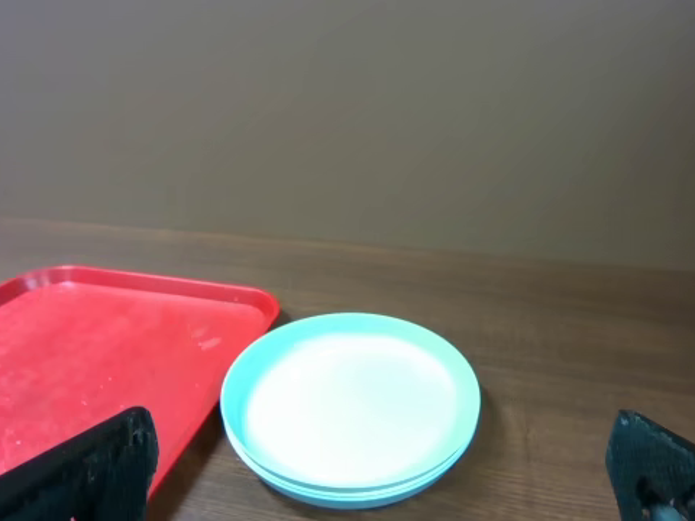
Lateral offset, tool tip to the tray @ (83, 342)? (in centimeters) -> left: 26.5 cm
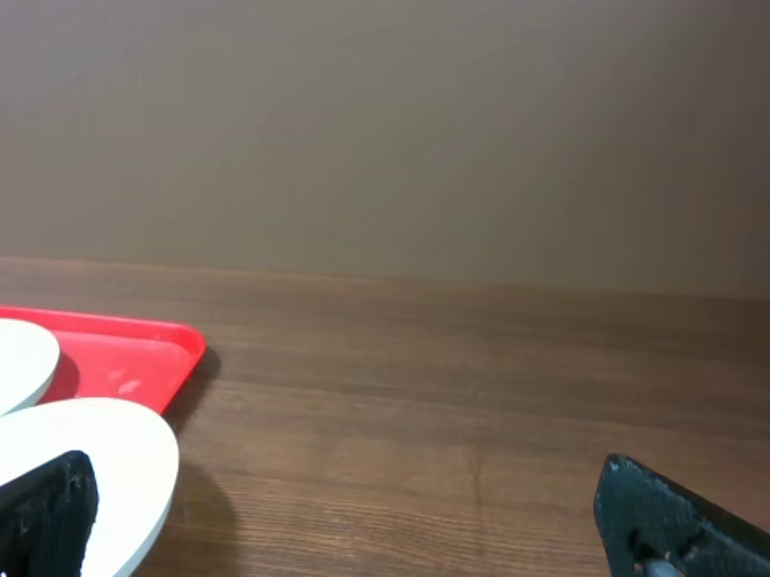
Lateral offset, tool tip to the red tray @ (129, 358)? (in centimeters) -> left: 19.1 cm
